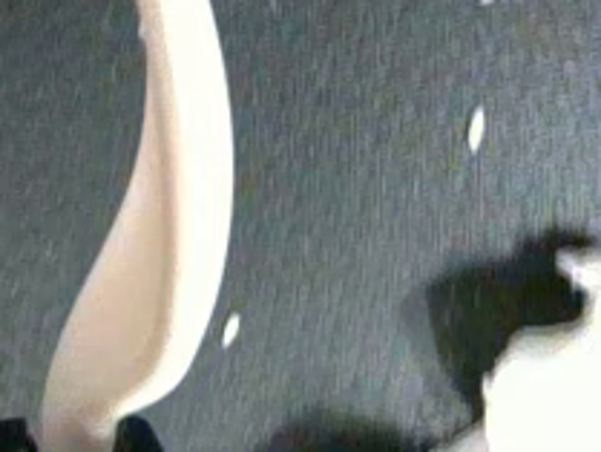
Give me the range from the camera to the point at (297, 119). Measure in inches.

7.4

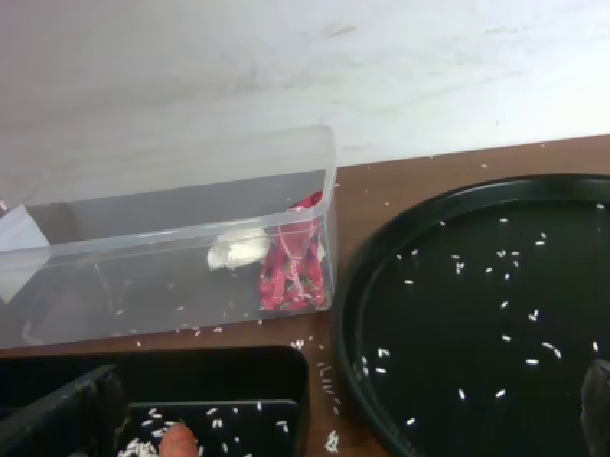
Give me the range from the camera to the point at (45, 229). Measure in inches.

19.6

